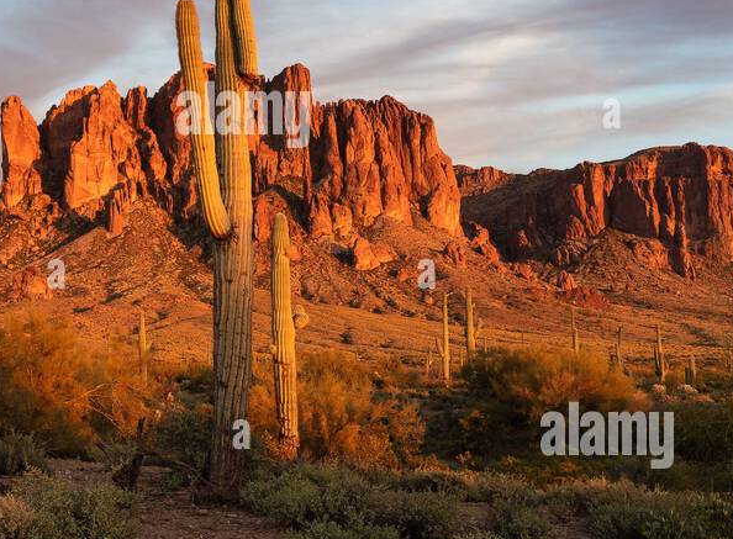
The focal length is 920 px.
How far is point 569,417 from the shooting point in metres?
23.8

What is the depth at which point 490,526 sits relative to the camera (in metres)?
11.0

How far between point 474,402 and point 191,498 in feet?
55.3

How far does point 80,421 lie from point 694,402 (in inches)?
475

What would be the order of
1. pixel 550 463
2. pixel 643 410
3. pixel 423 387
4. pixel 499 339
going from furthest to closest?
1. pixel 499 339
2. pixel 423 387
3. pixel 643 410
4. pixel 550 463

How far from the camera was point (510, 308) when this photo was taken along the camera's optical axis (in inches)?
3127

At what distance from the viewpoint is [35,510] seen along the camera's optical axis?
8.74 m

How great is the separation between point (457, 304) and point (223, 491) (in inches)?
2711

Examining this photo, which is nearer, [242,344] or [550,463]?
[242,344]

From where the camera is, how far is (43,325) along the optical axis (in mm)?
19256

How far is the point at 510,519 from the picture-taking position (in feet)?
35.2

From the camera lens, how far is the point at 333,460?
47.3ft

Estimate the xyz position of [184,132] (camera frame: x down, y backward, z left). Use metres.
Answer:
(-1.82, -11.98, 2.44)

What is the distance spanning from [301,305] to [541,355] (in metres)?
43.8

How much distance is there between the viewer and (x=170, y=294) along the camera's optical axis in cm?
6413

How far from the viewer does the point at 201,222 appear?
38.6 ft

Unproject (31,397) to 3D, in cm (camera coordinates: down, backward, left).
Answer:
(248, -1736, 646)

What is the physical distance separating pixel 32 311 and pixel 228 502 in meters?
9.53

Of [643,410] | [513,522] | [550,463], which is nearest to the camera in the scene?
[513,522]

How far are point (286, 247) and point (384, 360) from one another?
2614cm

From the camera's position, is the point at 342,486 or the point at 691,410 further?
the point at 691,410

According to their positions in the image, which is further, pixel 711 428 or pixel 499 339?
pixel 499 339

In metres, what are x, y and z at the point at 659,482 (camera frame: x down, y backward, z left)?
(3.17, -15.07, -4.34)
